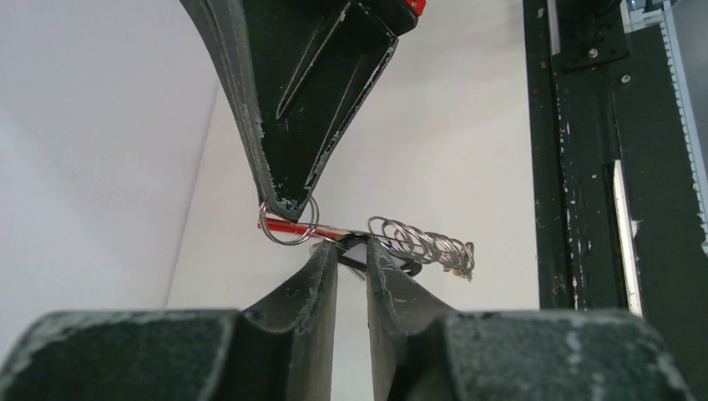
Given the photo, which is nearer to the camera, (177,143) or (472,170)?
(472,170)

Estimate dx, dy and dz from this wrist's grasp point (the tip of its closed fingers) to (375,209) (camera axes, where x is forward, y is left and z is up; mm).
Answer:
(417, -32, 6)

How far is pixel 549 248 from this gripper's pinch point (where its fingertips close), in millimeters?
370

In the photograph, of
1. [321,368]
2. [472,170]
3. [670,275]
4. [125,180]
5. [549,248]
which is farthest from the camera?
[125,180]

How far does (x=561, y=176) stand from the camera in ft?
1.470

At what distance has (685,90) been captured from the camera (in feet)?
1.323

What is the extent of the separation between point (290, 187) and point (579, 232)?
40.3cm

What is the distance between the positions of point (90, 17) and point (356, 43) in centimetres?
78.7

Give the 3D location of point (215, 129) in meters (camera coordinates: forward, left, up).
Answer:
(0.853, 0.334, 0.172)

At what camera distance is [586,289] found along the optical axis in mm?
394

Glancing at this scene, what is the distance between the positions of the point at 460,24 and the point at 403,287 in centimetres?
61.4

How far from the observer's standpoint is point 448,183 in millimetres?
519

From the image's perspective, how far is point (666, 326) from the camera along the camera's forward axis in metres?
0.351

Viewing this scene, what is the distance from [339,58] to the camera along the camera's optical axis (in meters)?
0.136

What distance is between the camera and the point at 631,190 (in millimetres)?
400

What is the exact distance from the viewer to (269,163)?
0.410ft

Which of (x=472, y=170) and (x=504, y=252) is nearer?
(x=504, y=252)

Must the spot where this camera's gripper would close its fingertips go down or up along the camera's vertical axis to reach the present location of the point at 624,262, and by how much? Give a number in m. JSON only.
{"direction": "down", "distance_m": 0.048}

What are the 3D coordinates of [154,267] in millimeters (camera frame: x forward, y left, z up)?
(741, 418, -137)

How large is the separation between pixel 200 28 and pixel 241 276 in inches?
23.39

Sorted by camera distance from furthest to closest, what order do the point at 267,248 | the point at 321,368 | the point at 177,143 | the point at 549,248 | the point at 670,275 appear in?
the point at 177,143 > the point at 267,248 > the point at 549,248 > the point at 670,275 > the point at 321,368

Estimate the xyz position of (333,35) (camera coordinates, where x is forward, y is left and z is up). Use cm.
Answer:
(13.1, 0.8, 6.1)

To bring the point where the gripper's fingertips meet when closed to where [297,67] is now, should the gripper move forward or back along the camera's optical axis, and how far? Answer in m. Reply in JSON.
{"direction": "back", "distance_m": 0.022}

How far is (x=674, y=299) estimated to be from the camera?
0.354 meters

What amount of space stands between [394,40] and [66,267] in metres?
0.720

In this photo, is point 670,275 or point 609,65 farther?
point 609,65
